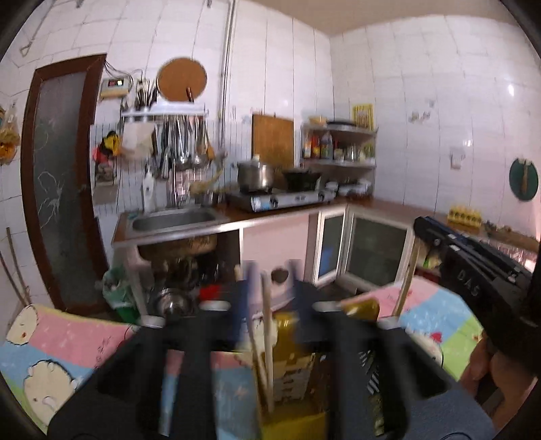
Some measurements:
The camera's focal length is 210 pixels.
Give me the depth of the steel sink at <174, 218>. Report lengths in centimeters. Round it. 105
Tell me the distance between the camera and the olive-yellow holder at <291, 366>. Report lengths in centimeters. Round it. 16
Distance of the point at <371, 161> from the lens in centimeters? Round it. 178
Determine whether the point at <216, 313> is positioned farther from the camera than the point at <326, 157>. No
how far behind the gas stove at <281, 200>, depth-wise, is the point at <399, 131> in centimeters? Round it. 31
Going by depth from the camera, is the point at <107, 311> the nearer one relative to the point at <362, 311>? No
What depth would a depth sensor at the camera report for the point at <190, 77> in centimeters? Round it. 116
